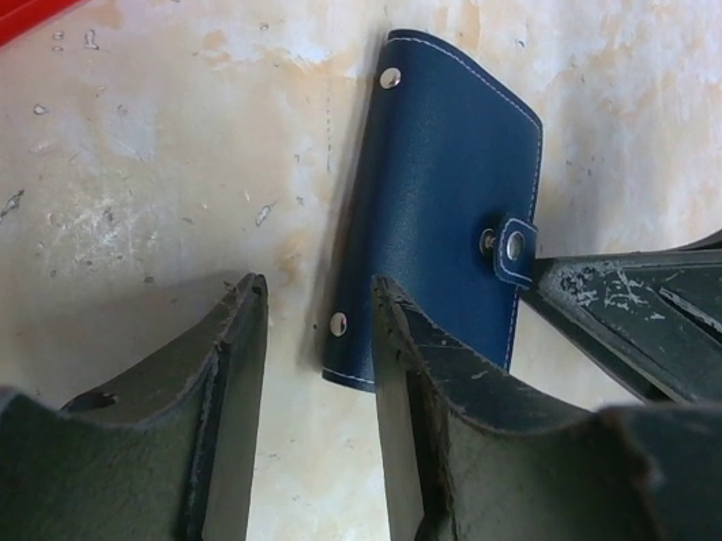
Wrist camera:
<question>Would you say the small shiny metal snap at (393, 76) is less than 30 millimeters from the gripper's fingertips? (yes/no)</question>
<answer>No.</answer>
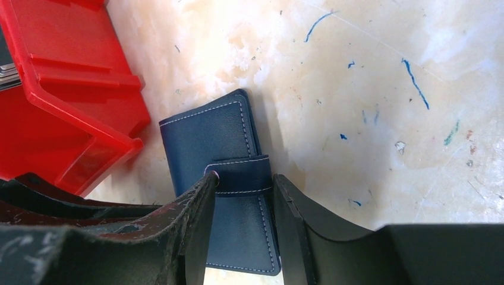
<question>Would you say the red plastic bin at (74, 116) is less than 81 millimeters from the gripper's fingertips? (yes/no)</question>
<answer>No.</answer>
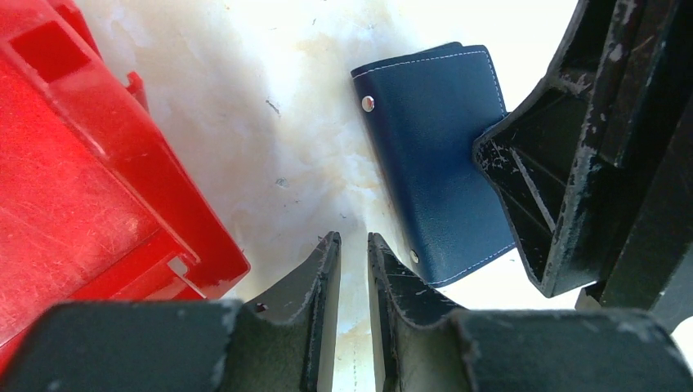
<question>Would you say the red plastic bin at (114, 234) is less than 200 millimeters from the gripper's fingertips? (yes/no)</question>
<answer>Yes.</answer>
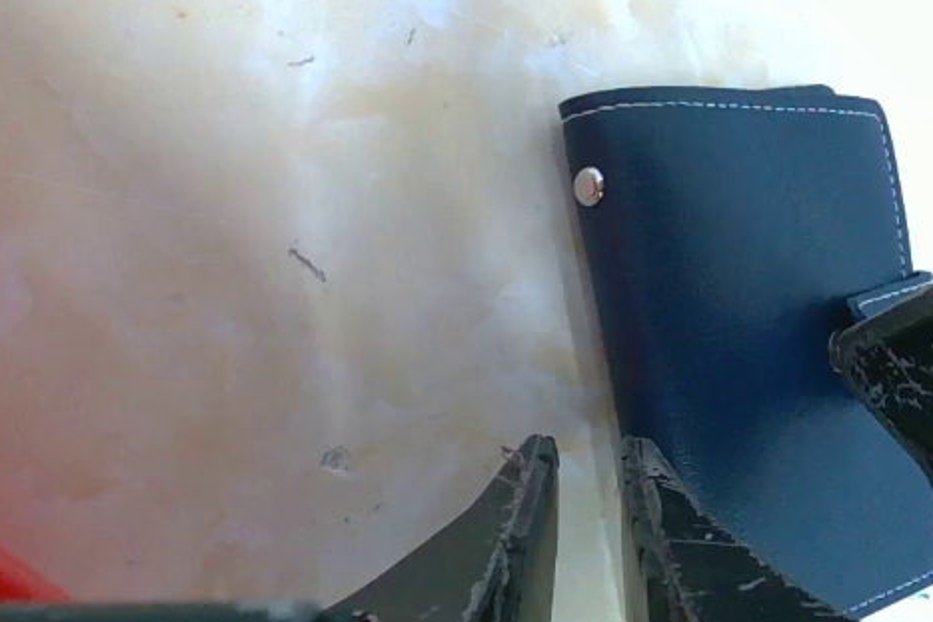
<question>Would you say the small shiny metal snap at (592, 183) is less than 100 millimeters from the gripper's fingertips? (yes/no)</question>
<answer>Yes.</answer>
